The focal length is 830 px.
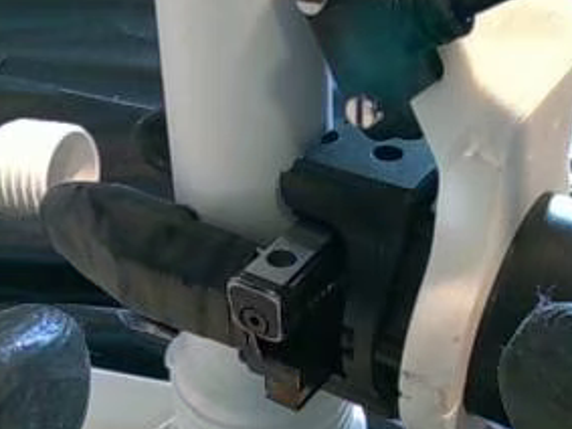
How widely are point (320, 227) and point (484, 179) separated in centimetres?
3.9

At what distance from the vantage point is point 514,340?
0.10 m

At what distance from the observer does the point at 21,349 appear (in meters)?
0.08

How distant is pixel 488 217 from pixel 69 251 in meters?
0.11

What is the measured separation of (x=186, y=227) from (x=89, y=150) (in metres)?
0.26

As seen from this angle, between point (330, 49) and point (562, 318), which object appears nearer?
point (562, 318)

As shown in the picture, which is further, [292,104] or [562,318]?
[292,104]

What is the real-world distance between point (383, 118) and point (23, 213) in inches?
11.15

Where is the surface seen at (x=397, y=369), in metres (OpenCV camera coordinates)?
(0.022, 0.032, 0.166)

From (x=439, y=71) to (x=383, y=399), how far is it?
0.239 ft

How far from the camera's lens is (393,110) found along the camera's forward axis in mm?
152

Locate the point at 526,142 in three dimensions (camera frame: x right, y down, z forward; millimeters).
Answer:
(41, -12, 142)

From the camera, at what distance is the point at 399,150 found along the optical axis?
0.553 feet

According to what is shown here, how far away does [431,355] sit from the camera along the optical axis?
0.509ft

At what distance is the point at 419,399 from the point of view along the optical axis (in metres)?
0.16

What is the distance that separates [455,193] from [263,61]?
49 mm

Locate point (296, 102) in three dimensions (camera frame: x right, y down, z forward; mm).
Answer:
(2, -23, 174)

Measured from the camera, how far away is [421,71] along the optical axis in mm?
138

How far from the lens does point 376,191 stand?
16.0cm

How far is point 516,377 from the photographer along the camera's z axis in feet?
0.34

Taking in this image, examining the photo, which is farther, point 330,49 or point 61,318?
point 330,49
